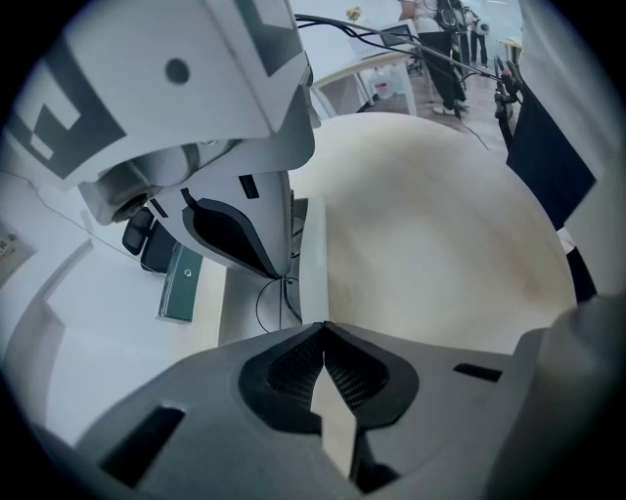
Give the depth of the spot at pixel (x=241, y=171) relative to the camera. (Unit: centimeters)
~6.2 centimeters
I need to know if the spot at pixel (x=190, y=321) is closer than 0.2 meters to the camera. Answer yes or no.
no
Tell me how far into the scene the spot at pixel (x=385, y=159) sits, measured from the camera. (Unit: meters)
~0.155 meters
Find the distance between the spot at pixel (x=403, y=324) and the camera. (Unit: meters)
~0.088 meters
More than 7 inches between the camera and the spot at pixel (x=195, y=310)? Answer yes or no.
yes
